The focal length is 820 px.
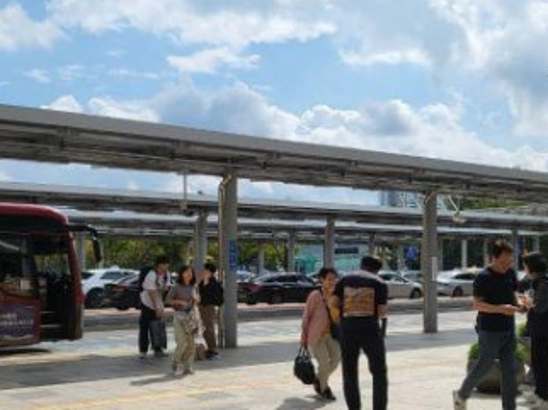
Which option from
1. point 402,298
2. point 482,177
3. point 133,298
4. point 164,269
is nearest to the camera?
point 164,269

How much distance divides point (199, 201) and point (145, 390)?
11.7 metres

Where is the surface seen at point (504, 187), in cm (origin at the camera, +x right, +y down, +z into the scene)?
(604, -43, 2156)

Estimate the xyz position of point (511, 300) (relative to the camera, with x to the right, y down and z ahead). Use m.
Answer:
(2.34, 0.94, 8.05)

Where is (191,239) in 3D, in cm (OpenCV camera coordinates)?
(-461, 192, 4575)

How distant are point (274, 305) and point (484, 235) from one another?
17.5m

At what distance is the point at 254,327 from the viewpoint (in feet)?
72.2

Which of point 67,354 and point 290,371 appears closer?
point 290,371

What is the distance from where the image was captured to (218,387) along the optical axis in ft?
35.2

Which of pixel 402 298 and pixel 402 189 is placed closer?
pixel 402 189

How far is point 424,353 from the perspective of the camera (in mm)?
14955

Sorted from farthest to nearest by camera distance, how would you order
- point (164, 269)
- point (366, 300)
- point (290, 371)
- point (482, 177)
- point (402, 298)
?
1. point (402, 298)
2. point (482, 177)
3. point (164, 269)
4. point (290, 371)
5. point (366, 300)

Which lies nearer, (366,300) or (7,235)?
(366,300)

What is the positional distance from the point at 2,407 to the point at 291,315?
727 inches

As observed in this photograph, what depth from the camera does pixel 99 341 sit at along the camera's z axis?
59.8 ft

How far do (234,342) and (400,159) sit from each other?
5175mm

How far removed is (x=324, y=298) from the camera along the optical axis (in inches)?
383

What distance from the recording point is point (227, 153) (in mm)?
15219

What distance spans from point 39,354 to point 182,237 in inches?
1136

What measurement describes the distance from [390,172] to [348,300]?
34.1 ft

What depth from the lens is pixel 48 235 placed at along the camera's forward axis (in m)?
16.1

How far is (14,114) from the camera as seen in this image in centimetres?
1181

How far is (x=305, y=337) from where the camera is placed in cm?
985
